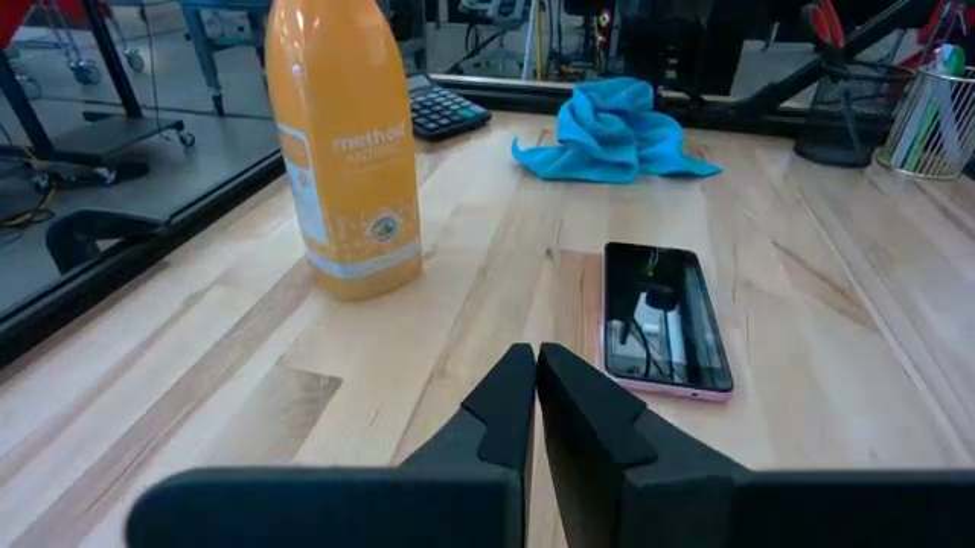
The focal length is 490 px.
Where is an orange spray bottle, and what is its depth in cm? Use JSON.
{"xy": [337, 78], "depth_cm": 27.2}
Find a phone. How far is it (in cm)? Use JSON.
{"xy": [664, 358], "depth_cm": 30.2}
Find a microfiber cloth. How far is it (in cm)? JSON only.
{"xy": [620, 139], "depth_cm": 55.2}
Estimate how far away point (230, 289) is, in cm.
36.2
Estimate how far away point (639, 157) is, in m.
0.56
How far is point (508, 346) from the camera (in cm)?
31.8
